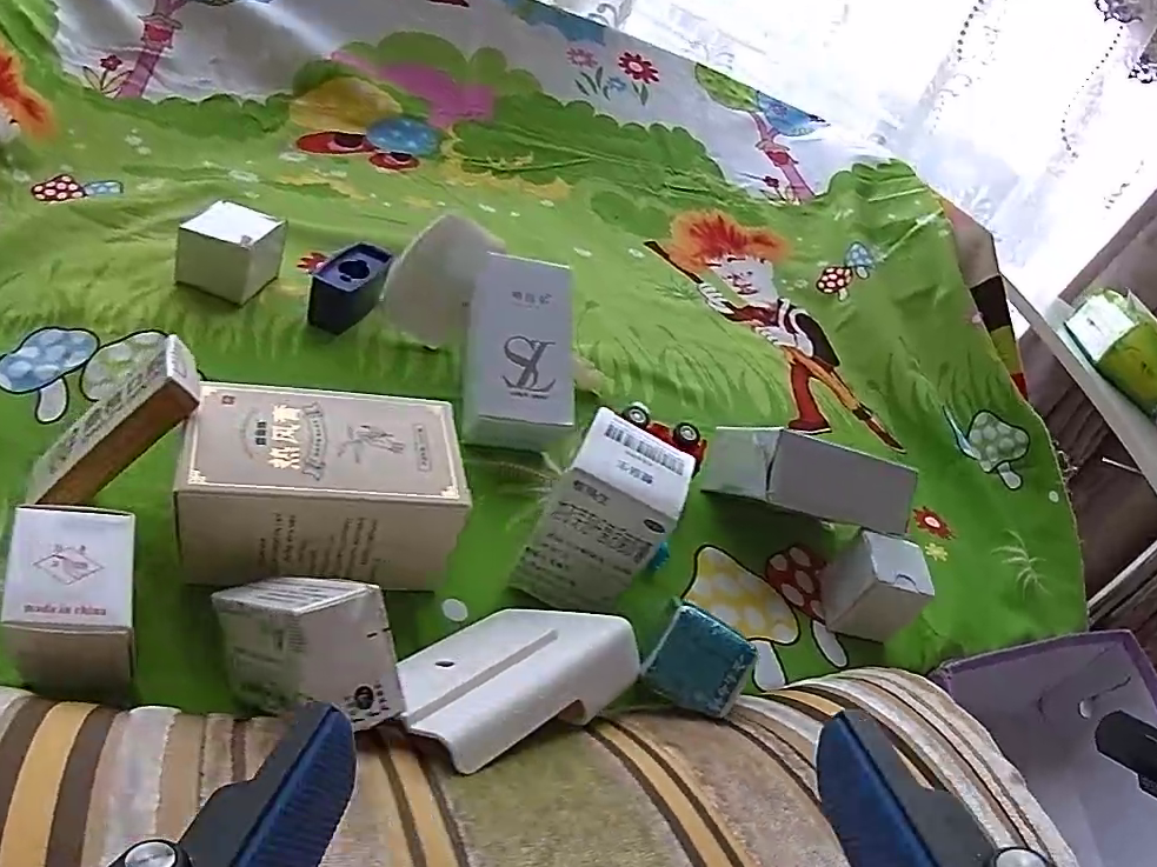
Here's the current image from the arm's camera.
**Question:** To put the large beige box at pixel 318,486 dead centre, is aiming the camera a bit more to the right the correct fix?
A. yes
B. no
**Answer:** B

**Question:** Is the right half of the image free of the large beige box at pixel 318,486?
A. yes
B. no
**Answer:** A

